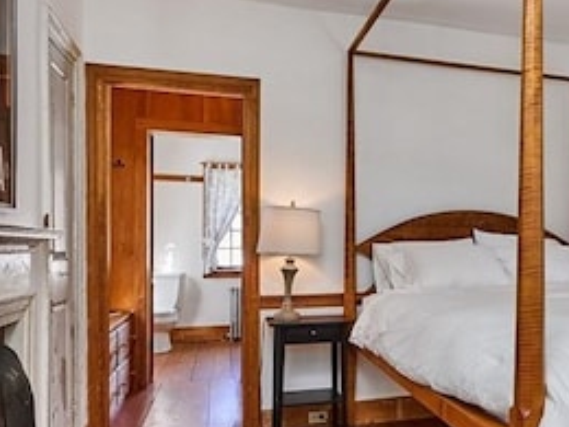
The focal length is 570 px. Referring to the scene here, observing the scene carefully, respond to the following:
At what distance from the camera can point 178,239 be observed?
23.4ft

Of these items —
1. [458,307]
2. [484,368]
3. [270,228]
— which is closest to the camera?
[484,368]

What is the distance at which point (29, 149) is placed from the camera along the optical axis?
98.4 inches

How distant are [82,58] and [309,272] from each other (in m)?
1.68

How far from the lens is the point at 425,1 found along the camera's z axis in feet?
11.0

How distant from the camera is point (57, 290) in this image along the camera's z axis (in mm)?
2894

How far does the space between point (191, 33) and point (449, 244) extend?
1908 millimetres

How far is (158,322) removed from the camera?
6.21 metres

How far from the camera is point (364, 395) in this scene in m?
3.40

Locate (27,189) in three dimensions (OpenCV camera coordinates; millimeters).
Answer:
(-939, -84, 2498)

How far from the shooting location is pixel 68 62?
325cm

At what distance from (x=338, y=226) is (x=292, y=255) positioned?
423 mm

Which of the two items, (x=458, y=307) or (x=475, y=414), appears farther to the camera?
(x=458, y=307)

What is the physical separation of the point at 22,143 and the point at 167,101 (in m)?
2.55

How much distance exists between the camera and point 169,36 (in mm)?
3498

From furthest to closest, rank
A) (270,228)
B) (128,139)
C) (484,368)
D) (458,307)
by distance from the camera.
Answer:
(128,139)
(270,228)
(458,307)
(484,368)

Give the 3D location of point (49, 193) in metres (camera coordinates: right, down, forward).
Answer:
(-0.95, -0.08, 2.75)

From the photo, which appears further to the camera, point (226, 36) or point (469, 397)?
point (226, 36)

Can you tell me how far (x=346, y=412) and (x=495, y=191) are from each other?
1711 millimetres

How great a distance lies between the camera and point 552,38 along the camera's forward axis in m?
3.74

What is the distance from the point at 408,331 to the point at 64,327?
66.6 inches

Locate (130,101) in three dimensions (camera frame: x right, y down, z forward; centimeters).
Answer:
(-110, -85, 484)

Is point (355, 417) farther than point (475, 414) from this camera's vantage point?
Yes
